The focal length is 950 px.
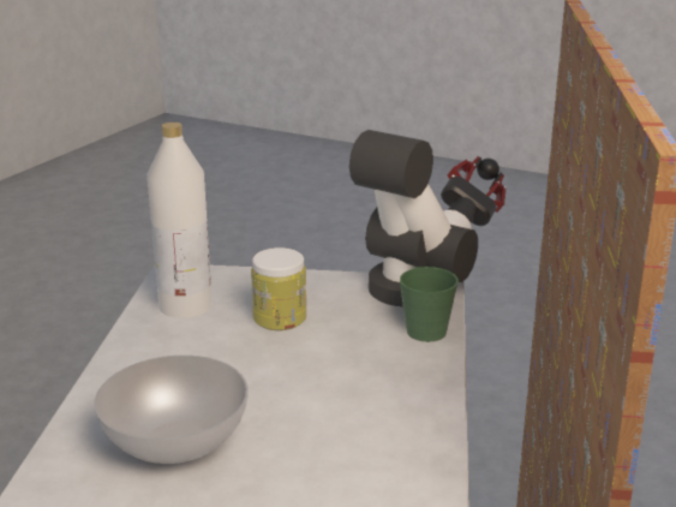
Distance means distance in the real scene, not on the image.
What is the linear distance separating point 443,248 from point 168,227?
1.440 feet

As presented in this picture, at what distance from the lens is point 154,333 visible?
1497mm

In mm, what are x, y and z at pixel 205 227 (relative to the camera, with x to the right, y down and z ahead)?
(-211, -41, 1515)

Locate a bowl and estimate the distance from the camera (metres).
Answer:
(172,407), 1.286 metres

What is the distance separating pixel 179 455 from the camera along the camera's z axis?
114.4 centimetres

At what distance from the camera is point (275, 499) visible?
113.4 centimetres

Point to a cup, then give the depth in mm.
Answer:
(428, 306), 1434 mm

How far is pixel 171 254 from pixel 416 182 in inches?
15.74

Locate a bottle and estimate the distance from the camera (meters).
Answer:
(179,227), 1.477 meters

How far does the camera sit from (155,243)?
59.34 inches

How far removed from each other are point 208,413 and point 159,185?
378 millimetres

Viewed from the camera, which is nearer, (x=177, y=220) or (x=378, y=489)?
(x=378, y=489)

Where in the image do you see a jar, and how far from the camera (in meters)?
(279,288), 1.466 meters

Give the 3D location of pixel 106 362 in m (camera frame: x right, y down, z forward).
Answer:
(-0.346, 0.162, 1.418)

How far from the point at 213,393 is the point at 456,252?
0.475 meters

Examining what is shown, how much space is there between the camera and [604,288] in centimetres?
102.1

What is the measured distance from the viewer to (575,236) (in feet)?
4.096

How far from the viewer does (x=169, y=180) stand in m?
1.446

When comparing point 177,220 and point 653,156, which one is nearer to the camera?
point 653,156

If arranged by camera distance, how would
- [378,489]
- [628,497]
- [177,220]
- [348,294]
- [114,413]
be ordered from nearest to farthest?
[628,497] < [378,489] < [114,413] < [177,220] < [348,294]

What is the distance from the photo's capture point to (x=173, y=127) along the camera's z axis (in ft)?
4.724
